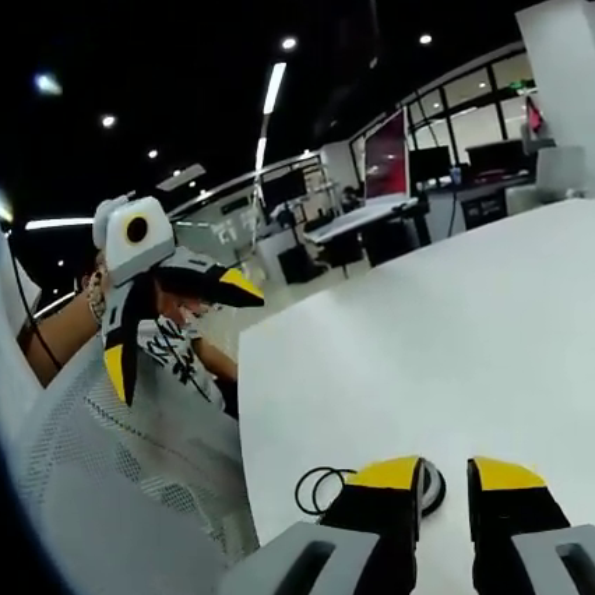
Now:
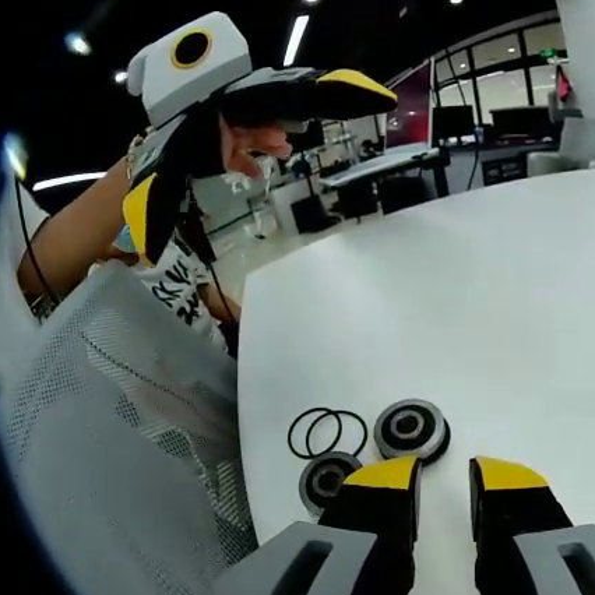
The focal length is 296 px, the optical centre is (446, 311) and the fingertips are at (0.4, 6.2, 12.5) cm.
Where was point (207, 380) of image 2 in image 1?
[208, 438]
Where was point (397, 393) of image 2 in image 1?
[397, 443]
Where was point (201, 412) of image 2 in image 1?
[205, 469]
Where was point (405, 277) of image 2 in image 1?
[395, 331]
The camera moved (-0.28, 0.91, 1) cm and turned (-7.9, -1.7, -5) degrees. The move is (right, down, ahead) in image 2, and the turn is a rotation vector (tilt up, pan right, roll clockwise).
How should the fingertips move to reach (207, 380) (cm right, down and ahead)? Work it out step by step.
Match in image 1: (208, 438)
Lens distortion: too large to triangulate
Depth ≈ 21.4 cm
Right of the camera ≈ -23.3 cm
Down from the camera ≈ 6.8 cm
From the fingertips = (right, down, depth) - fingertips = (-23.3, 6.8, 21.4) - (0.4, 6.2, 12.5) = (-23.7, 0.6, 8.9) cm
If I closed now, would that point be between the fingertips? no
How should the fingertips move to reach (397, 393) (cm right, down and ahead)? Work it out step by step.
Match in image 1: (397, 443)
Lens distortion: small
With the camera's turn undone = (397, 443) rotated by (7.9, 1.7, 5) degrees = (399, 392)
Disparity in x = 399 - 397 = 2 px, too small to triangulate
Depth ≈ 20.3 cm
Right of the camera ≈ -3.5 cm
Down from the camera ≈ 5.8 cm
From the fingertips = (right, down, depth) - fingertips = (-3.5, 5.8, 20.3) - (0.4, 6.2, 12.5) = (-3.9, -0.4, 7.8) cm
If I closed now, would that point be between the fingertips? no
